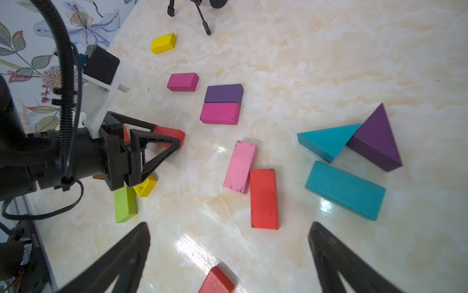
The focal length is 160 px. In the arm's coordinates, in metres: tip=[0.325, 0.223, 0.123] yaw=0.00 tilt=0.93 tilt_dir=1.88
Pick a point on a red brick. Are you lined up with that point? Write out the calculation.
Red brick: at (264, 199)
Spot straight below the gripper: (263, 226)
Error right in the image ~ 0.004 m
Error up in the image ~ 0.026 m
Image right, in the arm's axes = (cos(yaw), sin(yaw)) = (cos(0.00), sin(0.00)) = (1.000, 0.000)
Image up, in the arm's axes = (-sin(yaw), cos(yaw)) = (0.000, 1.000)
Move = error right * image right + error up * image up = 0.004 * (1.000, 0.000) + 0.026 * (0.000, 1.000) = (0.004, 0.026) m
Target = tip + move = (0.325, 0.223) + (0.004, 0.026) = (0.329, 0.249) m
Length of the move = sqrt(0.004**2 + 0.026**2) = 0.026 m
Lined up (within 0.02 m)? 0.026 >= 0.02, so no
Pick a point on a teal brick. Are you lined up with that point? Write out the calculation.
Teal brick: at (346, 189)
Spot straight below the gripper: (263, 226)
Error right in the image ~ 0.084 m
Error up in the image ~ 0.032 m
Image right, in the arm's axes = (cos(yaw), sin(yaw)) = (cos(0.00), sin(0.00)) = (1.000, 0.000)
Image up, in the arm's axes = (-sin(yaw), cos(yaw)) = (0.000, 1.000)
Move = error right * image right + error up * image up = 0.084 * (1.000, 0.000) + 0.032 * (0.000, 1.000) = (0.084, 0.032) m
Target = tip + move = (0.325, 0.223) + (0.084, 0.032) = (0.409, 0.255) m
Length of the move = sqrt(0.084**2 + 0.032**2) = 0.090 m
Lined up (within 0.02 m)? 0.090 >= 0.02, so no
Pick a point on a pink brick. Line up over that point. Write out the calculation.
Pink brick: at (240, 167)
Spot straight below the gripper: (263, 226)
Error right in the image ~ -0.025 m
Error up in the image ~ 0.063 m
Image right, in the arm's axes = (cos(yaw), sin(yaw)) = (cos(0.00), sin(0.00)) = (1.000, 0.000)
Image up, in the arm's axes = (-sin(yaw), cos(yaw)) = (0.000, 1.000)
Move = error right * image right + error up * image up = -0.025 * (1.000, 0.000) + 0.063 * (0.000, 1.000) = (-0.025, 0.063) m
Target = tip + move = (0.325, 0.223) + (-0.025, 0.063) = (0.300, 0.286) m
Length of the move = sqrt((-0.025)**2 + 0.063**2) = 0.068 m
Lined up already (within 0.02 m)? 0.068 >= 0.02, so no
